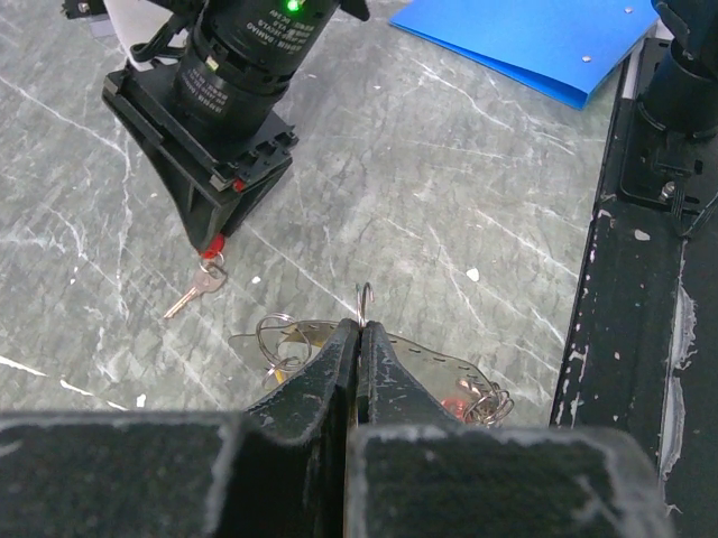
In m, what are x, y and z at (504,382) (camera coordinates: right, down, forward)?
(0.094, 0.074, 0.308)

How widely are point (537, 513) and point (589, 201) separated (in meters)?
0.39

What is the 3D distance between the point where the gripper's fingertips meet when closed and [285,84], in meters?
0.18

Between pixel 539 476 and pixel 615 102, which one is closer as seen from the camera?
pixel 539 476

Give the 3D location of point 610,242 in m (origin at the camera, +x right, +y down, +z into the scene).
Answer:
(0.187, -0.020, 0.349)

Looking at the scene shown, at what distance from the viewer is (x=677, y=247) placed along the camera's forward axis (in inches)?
13.40

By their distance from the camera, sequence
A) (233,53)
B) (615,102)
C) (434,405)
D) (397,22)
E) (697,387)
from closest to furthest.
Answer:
(434,405)
(233,53)
(697,387)
(615,102)
(397,22)

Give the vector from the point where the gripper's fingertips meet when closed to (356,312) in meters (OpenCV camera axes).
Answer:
(-0.003, 0.012, 0.195)

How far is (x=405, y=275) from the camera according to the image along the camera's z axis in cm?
35.5

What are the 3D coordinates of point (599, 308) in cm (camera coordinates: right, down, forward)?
(16.6, 2.7, 32.5)

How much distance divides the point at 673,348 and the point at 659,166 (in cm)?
14.8

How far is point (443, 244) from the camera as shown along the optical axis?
365mm

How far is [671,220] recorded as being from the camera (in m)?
0.35

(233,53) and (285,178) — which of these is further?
(285,178)

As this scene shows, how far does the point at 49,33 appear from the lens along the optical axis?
1.811ft

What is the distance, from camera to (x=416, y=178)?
0.40m

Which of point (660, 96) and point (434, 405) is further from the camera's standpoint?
point (660, 96)

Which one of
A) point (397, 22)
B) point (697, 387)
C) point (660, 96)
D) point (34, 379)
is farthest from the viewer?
point (397, 22)

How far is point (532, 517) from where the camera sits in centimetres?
2.9

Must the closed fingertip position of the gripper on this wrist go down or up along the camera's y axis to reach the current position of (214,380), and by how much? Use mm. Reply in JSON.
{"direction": "down", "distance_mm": 57}

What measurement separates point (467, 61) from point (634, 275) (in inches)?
10.34

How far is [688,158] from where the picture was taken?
365mm

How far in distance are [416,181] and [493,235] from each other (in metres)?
0.08

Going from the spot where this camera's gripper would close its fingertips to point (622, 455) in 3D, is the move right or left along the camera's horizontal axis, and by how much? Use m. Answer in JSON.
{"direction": "right", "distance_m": 0.016}

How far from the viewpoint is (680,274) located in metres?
0.33

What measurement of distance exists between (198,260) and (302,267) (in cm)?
8.3

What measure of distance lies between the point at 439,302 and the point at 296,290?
0.10 meters
